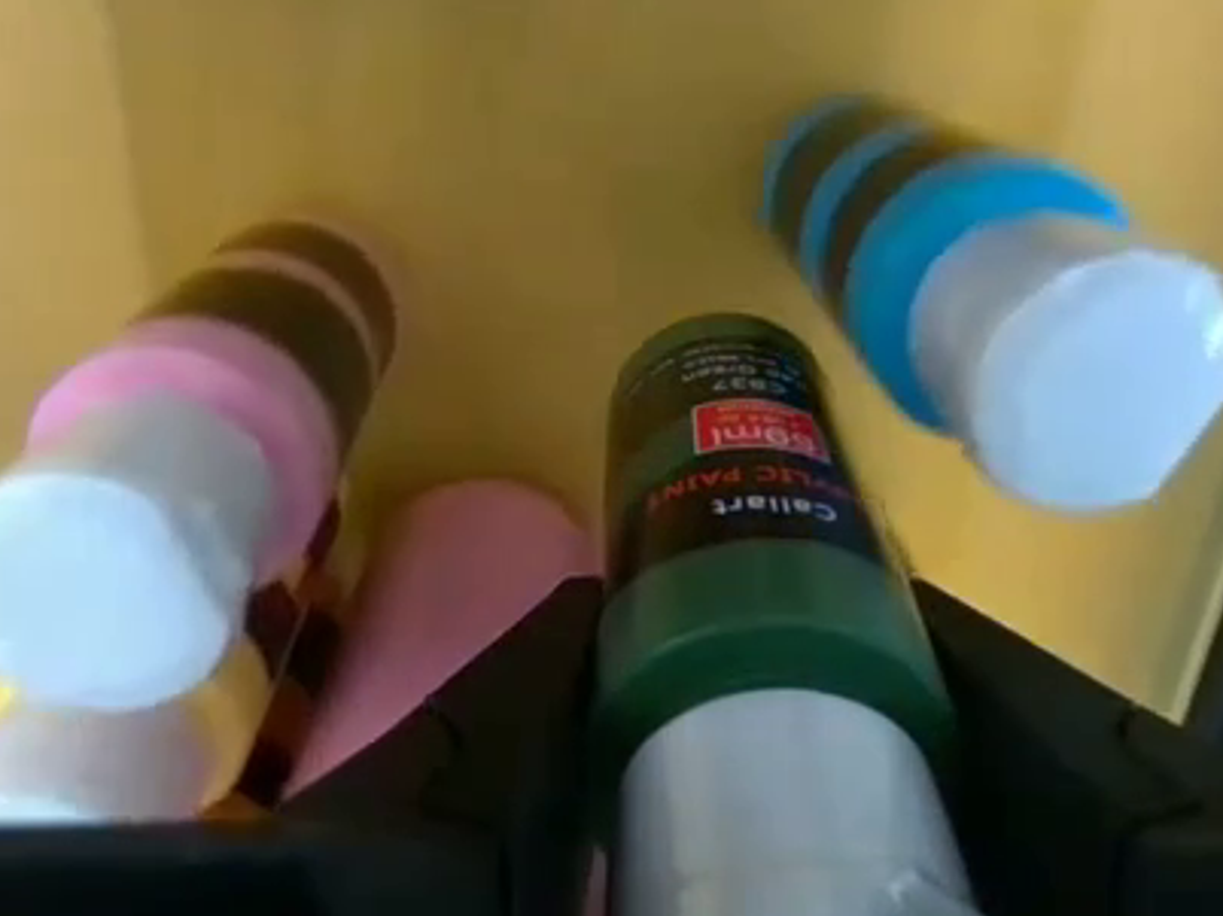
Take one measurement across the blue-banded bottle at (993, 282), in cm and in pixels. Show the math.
True span: about 3.2 cm
Edge pixels: (899, 409), (1075, 172)
Span in the image = sqrt((1075 - 899)^2 + (409 - 172)^2) = 295 px
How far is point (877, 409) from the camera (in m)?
0.20
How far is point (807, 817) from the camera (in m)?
0.07
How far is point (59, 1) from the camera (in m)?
0.16
